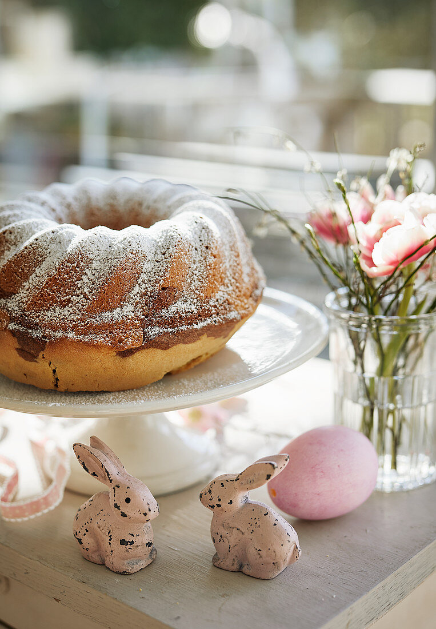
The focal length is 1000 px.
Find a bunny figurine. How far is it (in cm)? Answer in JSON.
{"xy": [114, 513], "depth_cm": 51.6}
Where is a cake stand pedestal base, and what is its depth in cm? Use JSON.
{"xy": [146, 452], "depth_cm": 61.0}
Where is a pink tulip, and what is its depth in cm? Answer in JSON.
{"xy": [339, 217], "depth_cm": 62.3}
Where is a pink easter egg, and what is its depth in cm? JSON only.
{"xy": [326, 473], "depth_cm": 54.9}
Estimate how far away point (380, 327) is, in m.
0.584
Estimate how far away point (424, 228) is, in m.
0.534
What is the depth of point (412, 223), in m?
0.534
